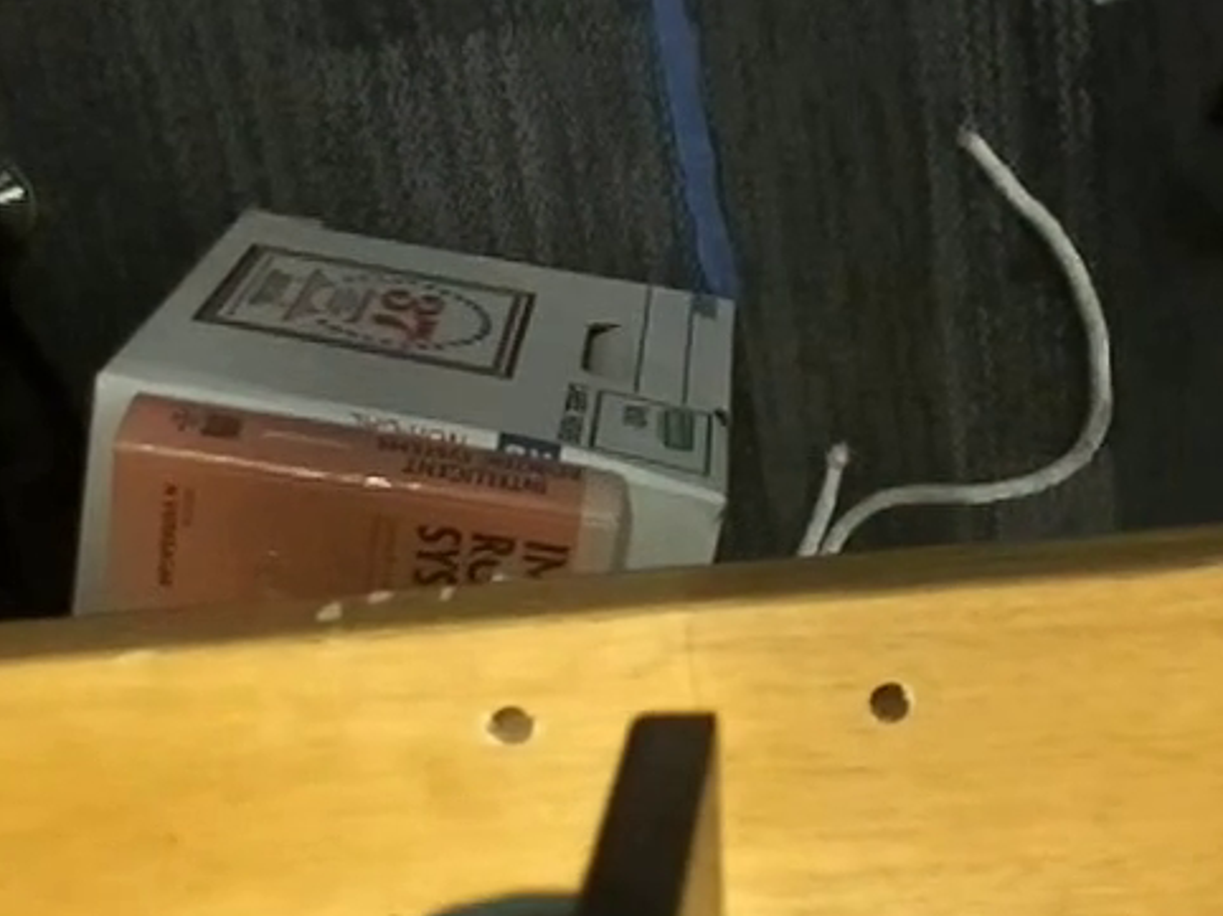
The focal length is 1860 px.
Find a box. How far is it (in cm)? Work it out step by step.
Location: (331, 328)
Edge pixels: (96, 417), (728, 368)
Span in pixels = √((728 − 96)² + (417 − 368)²) = 634 px
Physical span ≈ 36.5 cm
Distance from the camera = focal length × physical span / span in pixels = 1860 × 36.5 / 634 = 107.1 cm
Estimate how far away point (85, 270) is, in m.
1.245
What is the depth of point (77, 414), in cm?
124.1
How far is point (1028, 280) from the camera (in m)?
1.247
